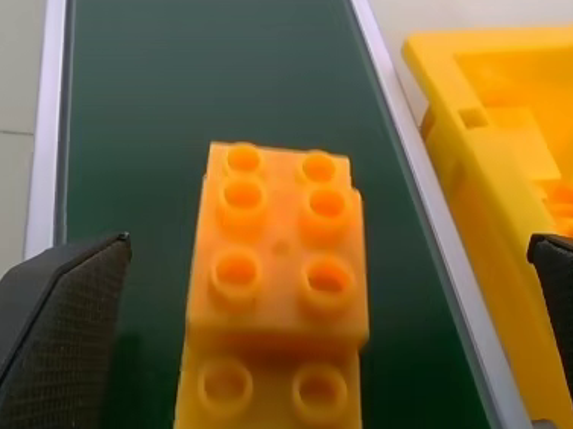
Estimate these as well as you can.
The camera is separated from the block @ column 277, row 294 by 3.9 inches.
The spot at column 169, row 399 appears at a camera distance of 4.3 inches.
Comparing the spot at column 373, row 146 with the spot at column 324, row 385, the nearer to the camera is the spot at column 324, row 385.
Between the spot at column 260, row 414 and the spot at column 102, row 70, the nearer to the camera turns out to be the spot at column 260, row 414.
From the viewpoint of this photo, the spot at column 453, row 149 is 5.9 inches away.
The spot at column 348, row 352 sits 3.9 inches from the camera.
